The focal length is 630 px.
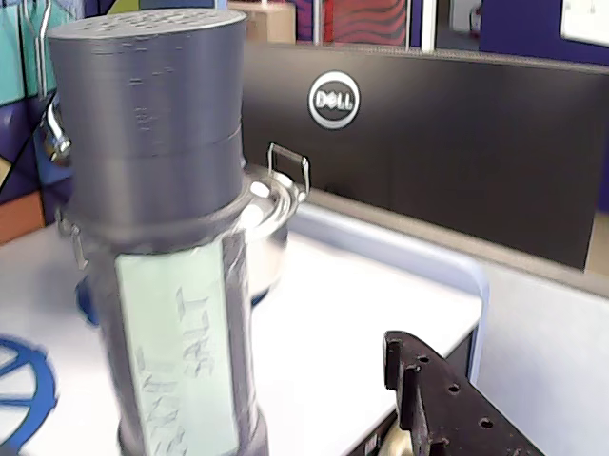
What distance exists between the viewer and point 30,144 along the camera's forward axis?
0.38m

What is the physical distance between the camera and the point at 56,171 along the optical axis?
39.4 cm

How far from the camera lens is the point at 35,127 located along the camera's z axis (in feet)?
1.23
